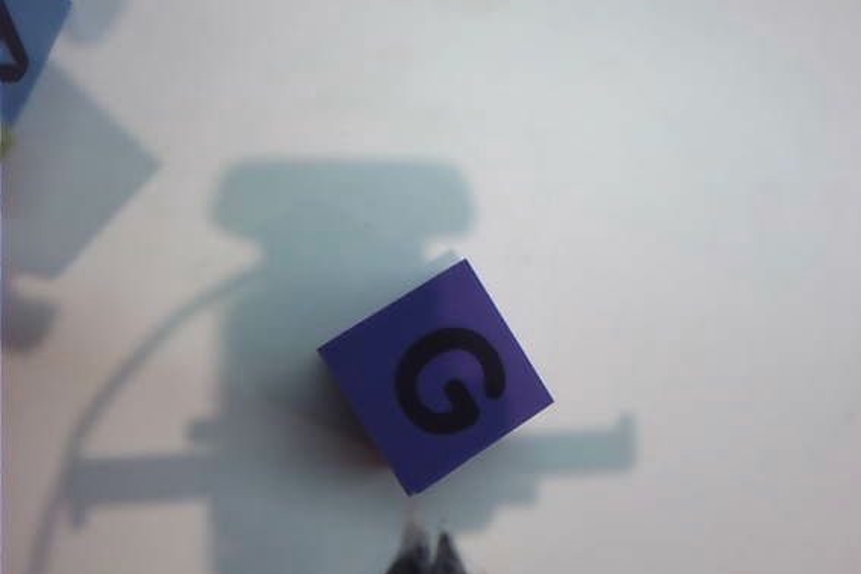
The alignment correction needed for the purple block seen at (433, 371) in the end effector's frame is 1.1 cm to the left and 4.6 cm down.
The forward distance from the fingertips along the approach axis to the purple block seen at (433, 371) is 9.3 cm.
